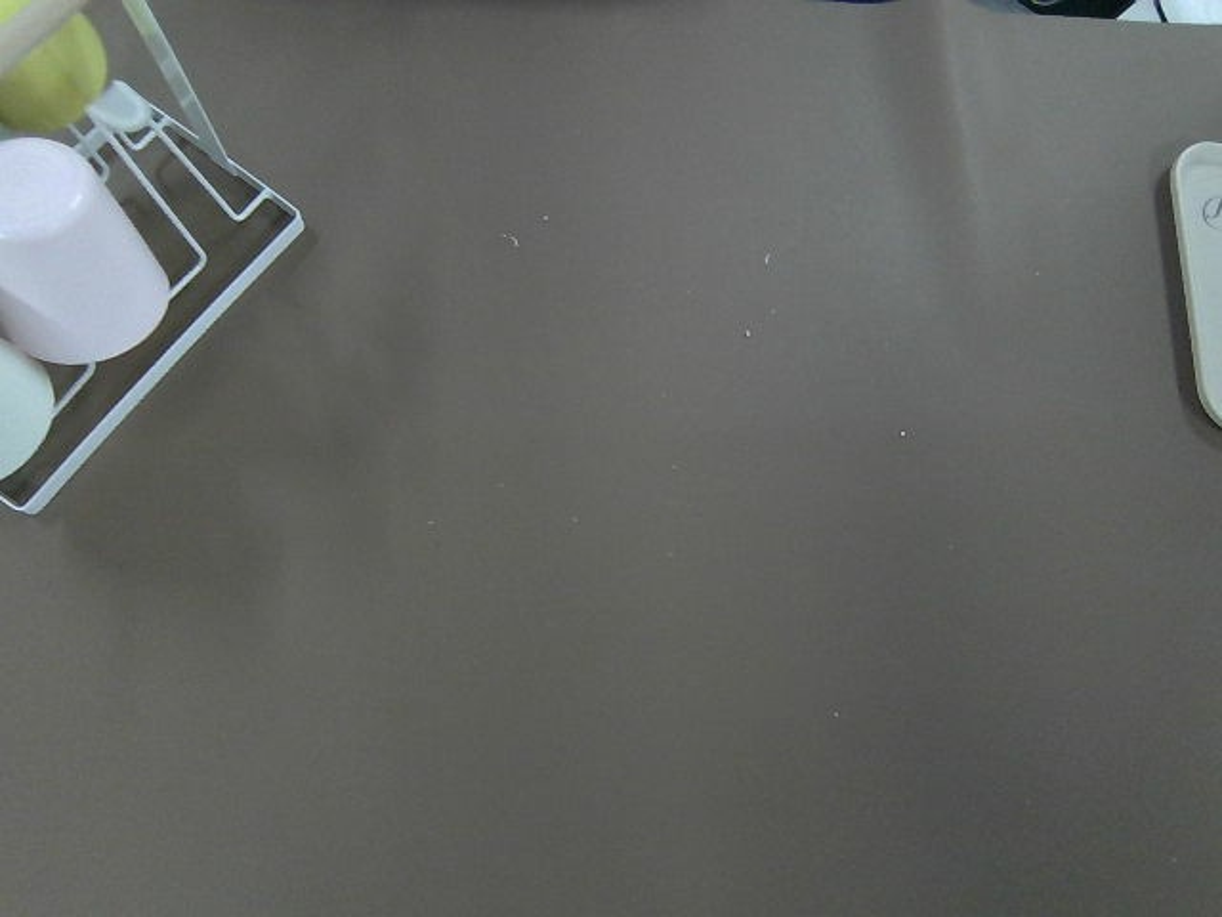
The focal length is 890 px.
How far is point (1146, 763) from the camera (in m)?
0.537
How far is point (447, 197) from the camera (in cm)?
56.8
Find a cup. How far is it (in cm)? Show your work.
Location: (83, 281)
Opposite edges: (84, 161), (84, 362)
Size in pixels = 362 − 161 = 201 px
Real size ≈ 9.5 cm
Distance from the camera = focal length × real size ÷ size in pixels = 890 × 9.5 ÷ 201 = 42.1 cm
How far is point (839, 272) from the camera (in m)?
0.590
